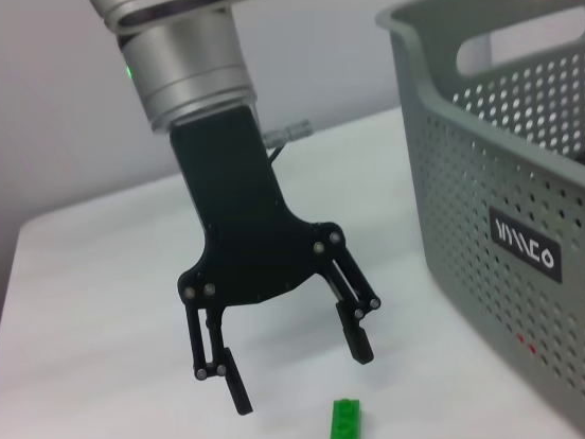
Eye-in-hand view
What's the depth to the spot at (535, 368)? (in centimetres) around 35.0 centimetres
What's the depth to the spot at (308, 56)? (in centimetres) around 79.1 centimetres
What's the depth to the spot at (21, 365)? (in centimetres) around 50.2 centimetres
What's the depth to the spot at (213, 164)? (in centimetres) around 32.0 centimetres
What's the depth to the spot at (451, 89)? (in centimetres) around 46.9 centimetres
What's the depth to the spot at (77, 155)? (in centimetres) around 74.9 centimetres
